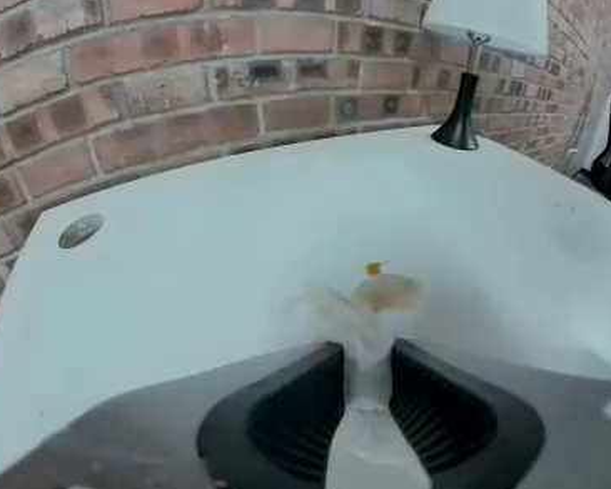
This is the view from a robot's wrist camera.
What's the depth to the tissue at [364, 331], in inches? about 4.1in
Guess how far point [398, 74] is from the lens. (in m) about 0.388m
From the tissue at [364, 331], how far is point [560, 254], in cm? about 24.4cm
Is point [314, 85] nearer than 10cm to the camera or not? no
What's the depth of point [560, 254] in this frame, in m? about 0.178m
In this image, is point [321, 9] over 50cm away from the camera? no
